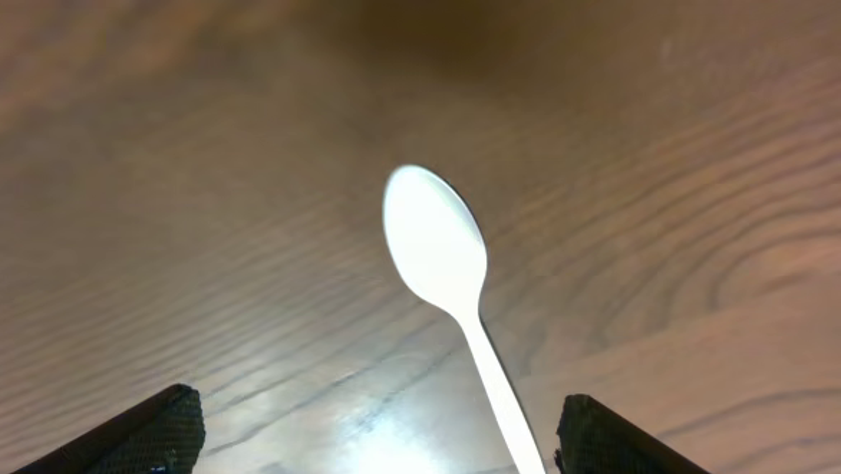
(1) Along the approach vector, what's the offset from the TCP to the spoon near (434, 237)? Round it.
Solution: Measured along the approach axis, the fingertips are short of the spoon by 0.11 m.
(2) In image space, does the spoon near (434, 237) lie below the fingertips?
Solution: No.
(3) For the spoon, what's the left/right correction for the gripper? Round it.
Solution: The sideways correction needed to align the end effector with the spoon is 0.02 m to the right.
